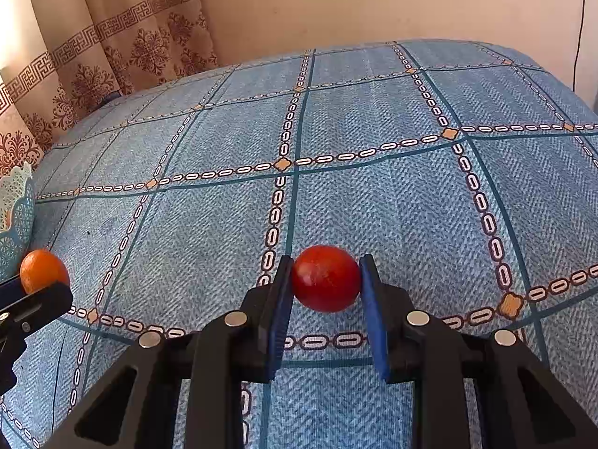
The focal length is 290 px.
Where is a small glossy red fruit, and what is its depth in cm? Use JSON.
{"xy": [325, 273], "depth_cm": 10.7}
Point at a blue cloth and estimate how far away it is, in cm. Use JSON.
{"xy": [450, 160], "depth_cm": 18.2}
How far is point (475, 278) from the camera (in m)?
0.126
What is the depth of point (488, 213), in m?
0.149
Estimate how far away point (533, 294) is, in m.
0.109
